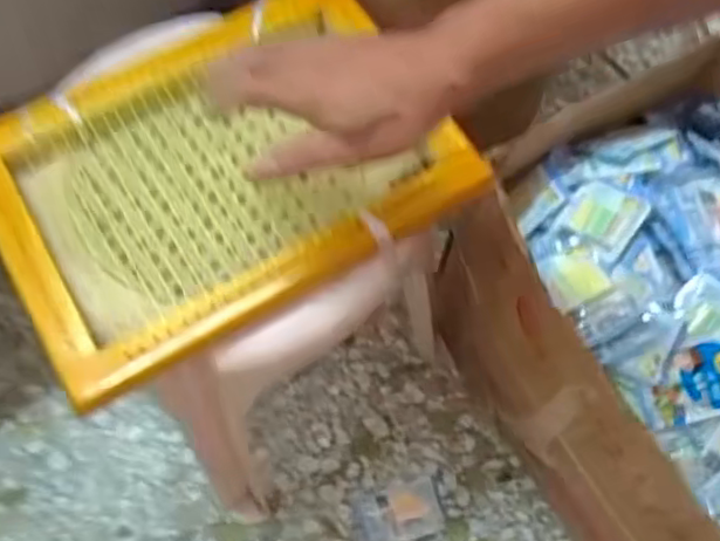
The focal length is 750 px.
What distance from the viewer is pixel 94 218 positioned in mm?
587

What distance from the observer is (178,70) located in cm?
62.3

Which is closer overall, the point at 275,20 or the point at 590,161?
the point at 275,20

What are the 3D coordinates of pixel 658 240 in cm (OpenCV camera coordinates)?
(28.1, -2.8, 70.4)

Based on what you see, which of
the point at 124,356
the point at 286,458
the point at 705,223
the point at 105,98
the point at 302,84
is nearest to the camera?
the point at 302,84

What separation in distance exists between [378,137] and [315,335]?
19.0 cm

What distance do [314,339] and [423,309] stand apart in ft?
1.59

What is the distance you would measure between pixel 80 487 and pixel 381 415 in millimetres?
389

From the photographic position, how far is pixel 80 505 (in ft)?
3.07

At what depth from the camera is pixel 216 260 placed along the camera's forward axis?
57.8 centimetres

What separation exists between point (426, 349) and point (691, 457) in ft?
1.48

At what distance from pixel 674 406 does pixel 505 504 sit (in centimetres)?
38.5

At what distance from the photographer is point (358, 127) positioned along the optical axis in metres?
0.42

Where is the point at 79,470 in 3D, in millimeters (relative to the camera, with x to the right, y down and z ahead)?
(-354, 252, 952)

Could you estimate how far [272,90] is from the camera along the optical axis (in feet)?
1.47

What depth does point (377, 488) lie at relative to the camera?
3.086 ft

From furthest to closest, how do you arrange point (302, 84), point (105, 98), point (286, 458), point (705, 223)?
point (286, 458) → point (705, 223) → point (105, 98) → point (302, 84)

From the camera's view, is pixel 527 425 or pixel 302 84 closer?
pixel 302 84

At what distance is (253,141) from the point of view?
624mm

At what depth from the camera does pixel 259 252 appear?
0.57 metres

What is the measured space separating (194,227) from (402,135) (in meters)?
0.23

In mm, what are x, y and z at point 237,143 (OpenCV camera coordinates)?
(-101, -105, 622)

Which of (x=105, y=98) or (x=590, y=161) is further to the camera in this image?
(x=590, y=161)
